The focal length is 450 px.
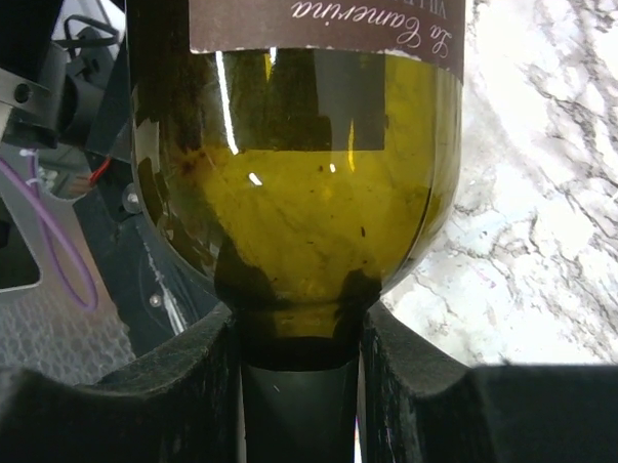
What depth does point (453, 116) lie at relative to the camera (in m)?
0.094

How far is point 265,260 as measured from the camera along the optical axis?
89 mm

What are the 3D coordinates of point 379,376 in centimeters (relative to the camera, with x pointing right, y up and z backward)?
(1.3, -2.7, -8.1)

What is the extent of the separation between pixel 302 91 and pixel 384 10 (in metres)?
0.020

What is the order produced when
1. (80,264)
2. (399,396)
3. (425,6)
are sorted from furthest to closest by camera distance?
(80,264), (425,6), (399,396)

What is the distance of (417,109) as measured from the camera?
85 millimetres

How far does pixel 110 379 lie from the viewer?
0.074 metres

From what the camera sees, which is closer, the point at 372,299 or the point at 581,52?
the point at 372,299

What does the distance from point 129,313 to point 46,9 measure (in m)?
0.345

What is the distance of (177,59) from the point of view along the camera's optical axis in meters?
0.084

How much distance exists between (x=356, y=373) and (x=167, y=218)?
0.202 feet

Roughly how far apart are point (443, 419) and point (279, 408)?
69 millimetres

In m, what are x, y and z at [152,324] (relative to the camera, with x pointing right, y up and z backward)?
(-0.149, -0.088, -0.428)

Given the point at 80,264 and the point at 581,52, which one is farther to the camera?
the point at 80,264

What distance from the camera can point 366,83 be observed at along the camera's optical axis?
0.258ft

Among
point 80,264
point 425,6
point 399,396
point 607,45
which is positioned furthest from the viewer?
point 80,264

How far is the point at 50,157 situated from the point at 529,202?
1.534 feet

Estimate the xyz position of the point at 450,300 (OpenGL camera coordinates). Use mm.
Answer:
(109, -53, -339)

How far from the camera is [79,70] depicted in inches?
17.74

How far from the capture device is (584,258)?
30.8 cm

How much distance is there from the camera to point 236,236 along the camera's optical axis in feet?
0.288

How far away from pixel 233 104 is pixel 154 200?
3.1 centimetres

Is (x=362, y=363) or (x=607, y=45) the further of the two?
(x=607, y=45)
